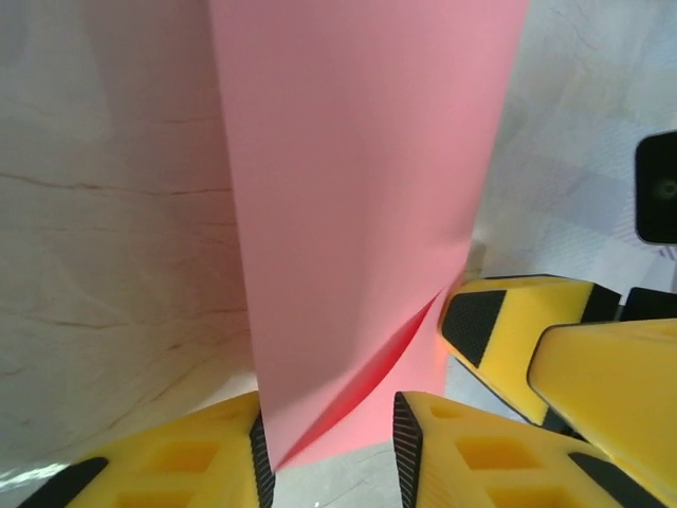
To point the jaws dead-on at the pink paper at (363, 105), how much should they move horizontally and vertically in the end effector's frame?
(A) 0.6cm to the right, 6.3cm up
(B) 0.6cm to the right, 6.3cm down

A

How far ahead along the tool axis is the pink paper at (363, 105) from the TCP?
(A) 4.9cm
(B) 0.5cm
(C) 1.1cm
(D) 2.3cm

D

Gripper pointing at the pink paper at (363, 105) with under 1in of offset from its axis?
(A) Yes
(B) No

B

